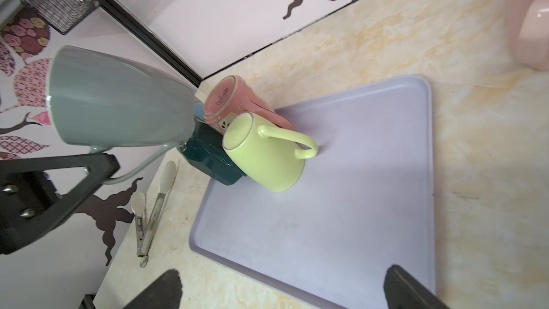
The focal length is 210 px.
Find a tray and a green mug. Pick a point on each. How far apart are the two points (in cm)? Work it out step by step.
Tray: pixel (317, 239), depth ~ 26.1 cm
Green mug: pixel (260, 146), depth ~ 26.9 cm
Difference across the image ~ 12.9 cm
Depth difference = 26.9 - 26.1 = 0.8 cm
Straight-line distance = sqrt(difference across the image**2 + depth difference**2) = sqrt(12.9**2 + 0.8**2) = 12.9 cm
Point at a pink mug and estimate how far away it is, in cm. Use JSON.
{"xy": [232, 98], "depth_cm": 30.8}
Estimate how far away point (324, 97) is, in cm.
35.1
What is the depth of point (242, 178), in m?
0.404
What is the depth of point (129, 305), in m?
0.072
